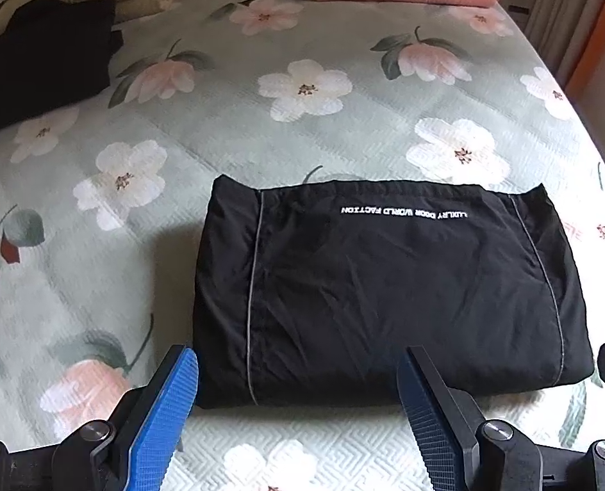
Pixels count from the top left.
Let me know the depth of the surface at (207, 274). Roughly 511 mm from the viewpoint.
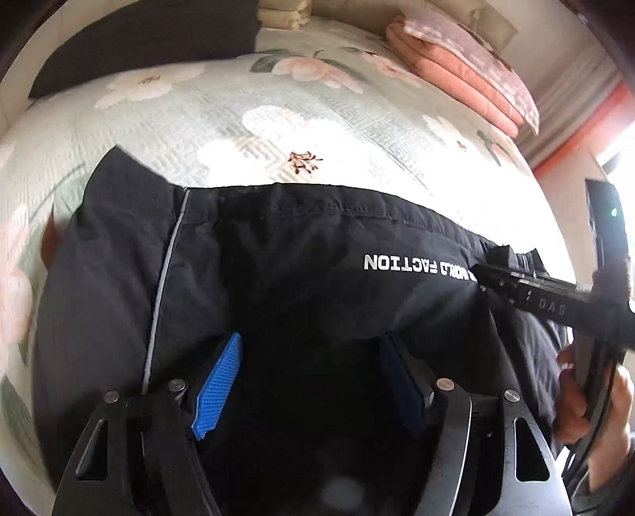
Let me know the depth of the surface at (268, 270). Roughly 129 mm from the viewpoint.
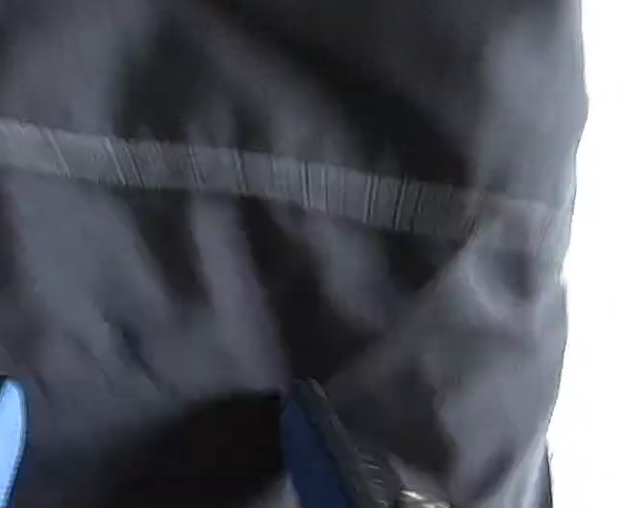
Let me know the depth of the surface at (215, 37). Roughly 125 mm from the viewpoint.
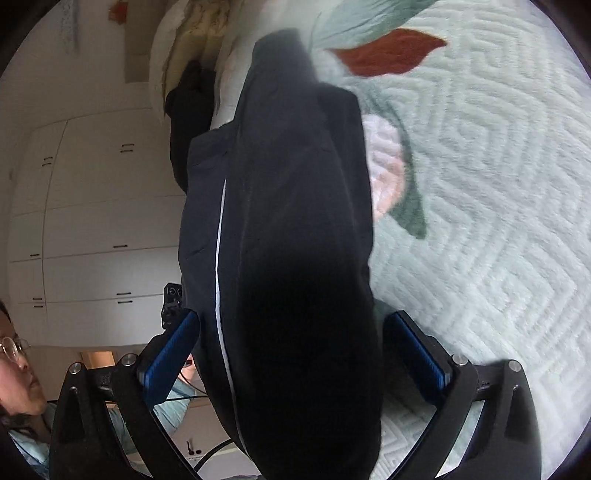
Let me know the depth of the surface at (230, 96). Roughly 403 mm from the viewpoint.
